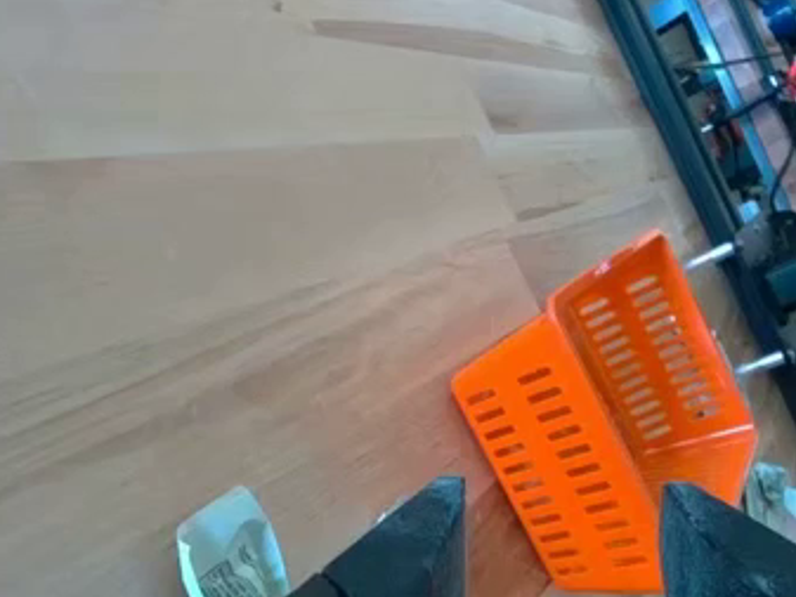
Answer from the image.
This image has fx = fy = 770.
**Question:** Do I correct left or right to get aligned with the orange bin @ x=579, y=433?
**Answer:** Right

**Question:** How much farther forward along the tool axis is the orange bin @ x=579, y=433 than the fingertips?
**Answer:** Around 13.0 centimeters

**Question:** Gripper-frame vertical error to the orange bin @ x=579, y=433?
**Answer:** 4.2 centimeters down

